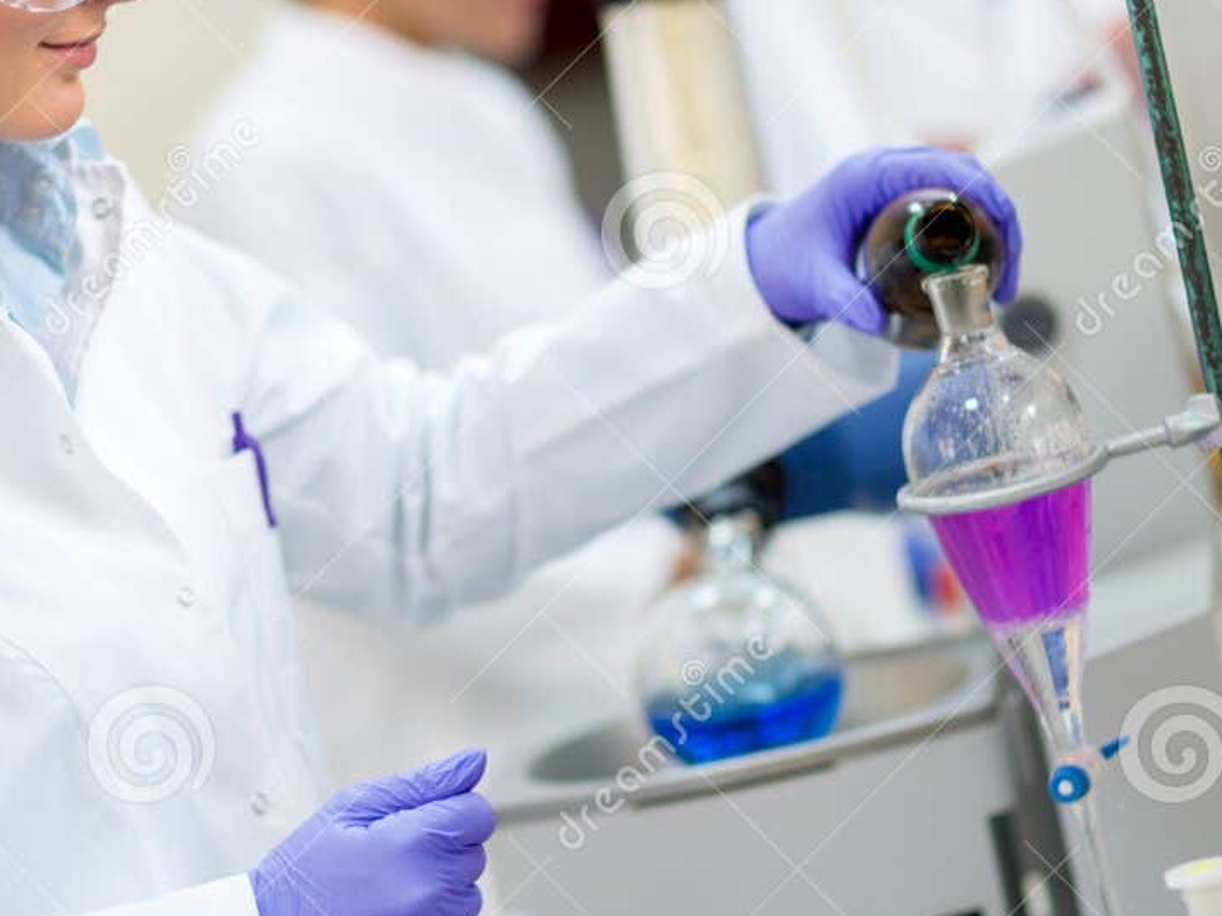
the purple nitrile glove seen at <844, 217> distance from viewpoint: 1.67 m.
